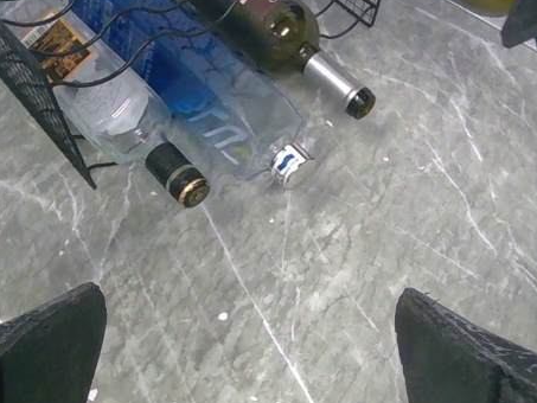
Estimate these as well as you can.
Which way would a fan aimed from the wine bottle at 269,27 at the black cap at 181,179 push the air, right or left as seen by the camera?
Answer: left
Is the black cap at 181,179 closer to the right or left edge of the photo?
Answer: left
